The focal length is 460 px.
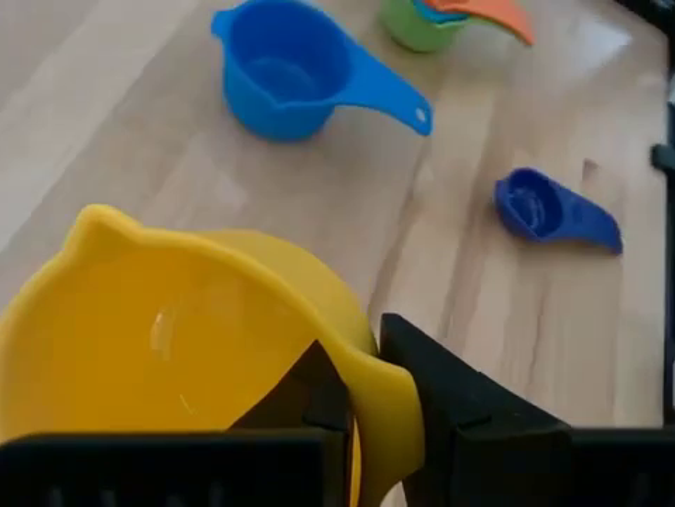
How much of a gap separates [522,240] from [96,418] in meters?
0.30

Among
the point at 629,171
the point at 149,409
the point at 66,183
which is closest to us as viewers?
the point at 149,409

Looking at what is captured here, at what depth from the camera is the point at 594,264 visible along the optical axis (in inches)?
13.86

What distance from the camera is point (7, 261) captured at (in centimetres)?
21.7

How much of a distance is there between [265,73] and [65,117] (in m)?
0.12

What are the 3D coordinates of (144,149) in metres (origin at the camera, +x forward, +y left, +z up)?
(0.261, 0.112, 0.060)

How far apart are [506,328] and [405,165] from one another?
5.13 inches

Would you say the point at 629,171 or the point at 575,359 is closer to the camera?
the point at 575,359

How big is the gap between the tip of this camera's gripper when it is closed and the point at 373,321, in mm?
164

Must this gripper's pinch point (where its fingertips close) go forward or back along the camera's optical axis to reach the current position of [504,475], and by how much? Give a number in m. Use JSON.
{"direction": "back", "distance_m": 0.064}

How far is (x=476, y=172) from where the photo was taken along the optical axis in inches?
13.53

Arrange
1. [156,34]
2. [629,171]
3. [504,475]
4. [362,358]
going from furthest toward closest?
1. [629,171]
2. [156,34]
3. [362,358]
4. [504,475]

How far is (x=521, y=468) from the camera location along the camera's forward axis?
4.3 cm

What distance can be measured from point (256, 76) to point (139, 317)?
22.2 centimetres

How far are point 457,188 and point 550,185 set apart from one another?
67mm

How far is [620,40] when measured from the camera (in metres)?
0.48

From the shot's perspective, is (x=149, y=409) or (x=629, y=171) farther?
(x=629, y=171)

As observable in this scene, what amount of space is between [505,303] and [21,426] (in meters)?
0.28

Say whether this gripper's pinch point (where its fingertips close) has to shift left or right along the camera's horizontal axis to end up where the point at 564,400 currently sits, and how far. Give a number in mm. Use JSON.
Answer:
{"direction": "right", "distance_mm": 141}

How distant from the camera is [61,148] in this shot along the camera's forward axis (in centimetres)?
24.5

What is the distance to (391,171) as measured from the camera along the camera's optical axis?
31.7 cm

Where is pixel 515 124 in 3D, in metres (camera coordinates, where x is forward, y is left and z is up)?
(0.377, -0.146, 0.106)

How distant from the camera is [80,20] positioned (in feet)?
0.91

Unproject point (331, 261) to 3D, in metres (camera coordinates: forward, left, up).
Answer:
(0.276, 0.004, -0.005)

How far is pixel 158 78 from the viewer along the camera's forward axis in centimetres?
28.1

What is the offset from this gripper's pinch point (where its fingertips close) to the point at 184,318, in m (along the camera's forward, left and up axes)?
(0.010, 0.048, 0.003)

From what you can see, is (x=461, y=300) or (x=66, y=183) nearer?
(x=66, y=183)
